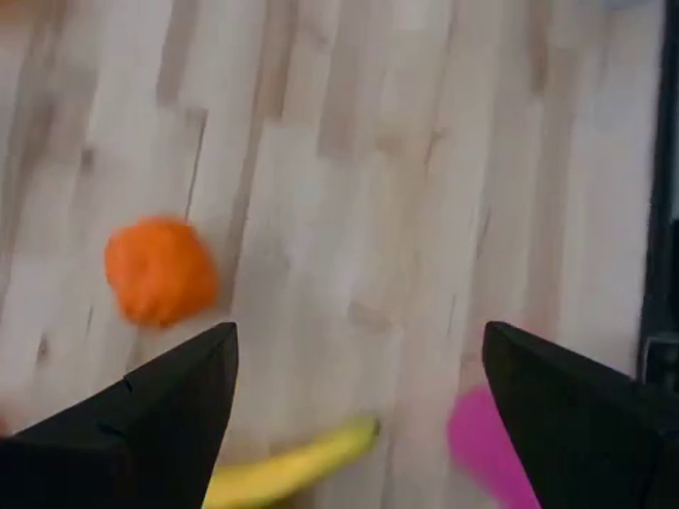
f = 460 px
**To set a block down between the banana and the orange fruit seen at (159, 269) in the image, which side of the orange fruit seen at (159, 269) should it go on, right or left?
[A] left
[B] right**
B

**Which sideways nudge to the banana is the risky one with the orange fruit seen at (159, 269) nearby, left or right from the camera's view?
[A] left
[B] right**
A

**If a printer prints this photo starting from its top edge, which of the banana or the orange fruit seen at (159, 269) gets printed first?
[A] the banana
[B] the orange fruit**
B

